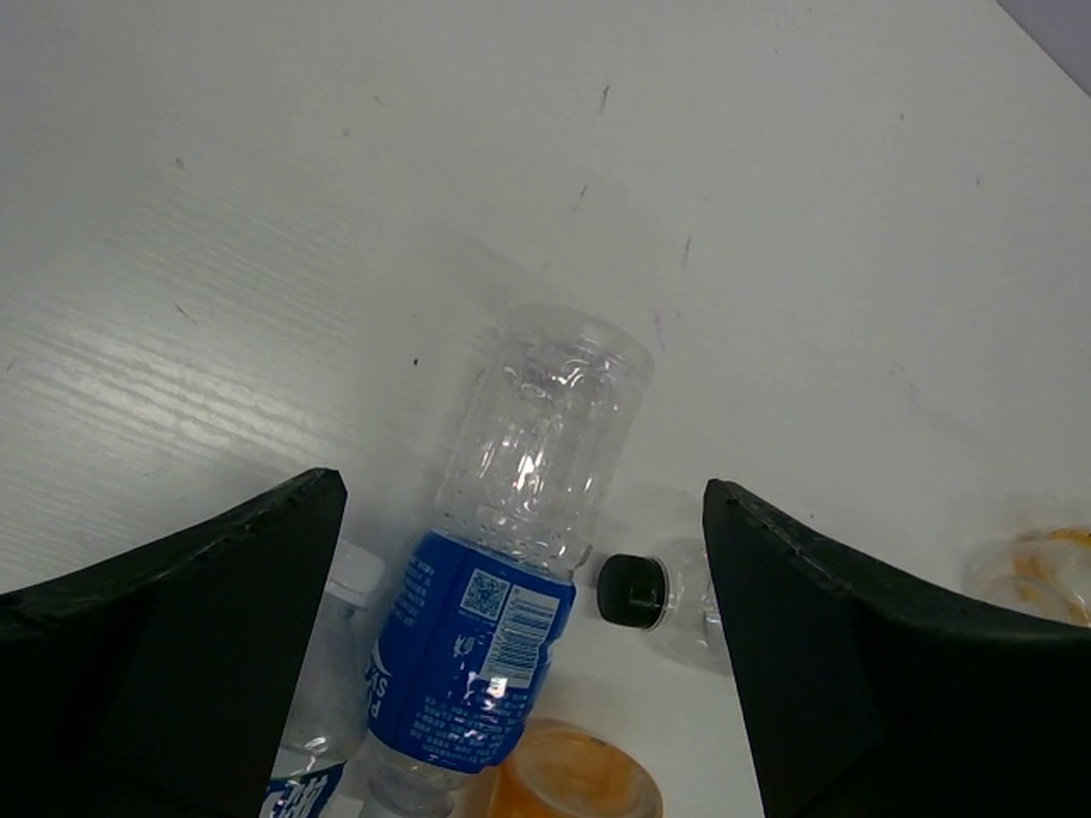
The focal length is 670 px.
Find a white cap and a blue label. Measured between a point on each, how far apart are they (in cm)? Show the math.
White cap: pixel (358, 570), depth ≈ 22.2 cm
Blue label: pixel (461, 660), depth ≈ 22.0 cm
Gap across the image ≈ 4.5 cm
Depth gap = 22.2 − 22.0 = 0.2 cm
Distance = √(gap across the image² + depth gap²) = √(4.5² + 0.2²) = 4.5 cm
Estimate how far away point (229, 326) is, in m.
0.251
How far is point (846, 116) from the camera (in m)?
0.403
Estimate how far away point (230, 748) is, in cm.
10.1
